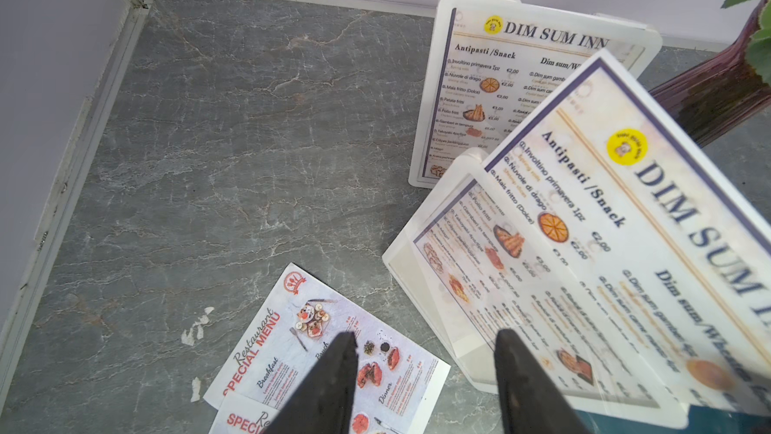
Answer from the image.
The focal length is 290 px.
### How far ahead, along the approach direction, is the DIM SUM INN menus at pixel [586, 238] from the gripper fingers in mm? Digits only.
51

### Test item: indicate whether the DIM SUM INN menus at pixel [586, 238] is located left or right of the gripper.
right

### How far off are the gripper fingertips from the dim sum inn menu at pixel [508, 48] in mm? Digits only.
209

